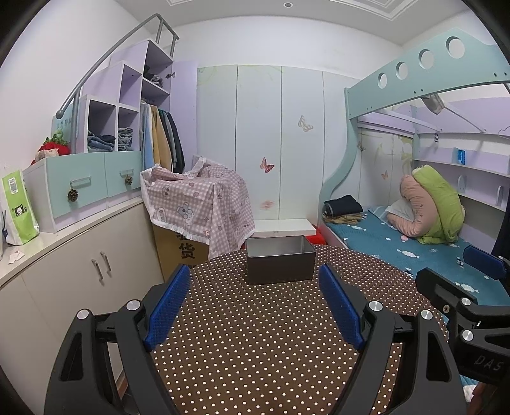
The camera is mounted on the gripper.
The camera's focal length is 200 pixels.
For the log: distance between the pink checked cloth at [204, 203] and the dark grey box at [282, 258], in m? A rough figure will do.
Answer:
Approx. 0.71 meters
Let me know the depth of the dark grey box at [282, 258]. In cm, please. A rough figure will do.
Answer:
Approx. 39 centimeters
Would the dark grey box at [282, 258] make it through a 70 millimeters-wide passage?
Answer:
No
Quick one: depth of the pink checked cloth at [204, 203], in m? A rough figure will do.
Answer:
Approx. 1.00 meters
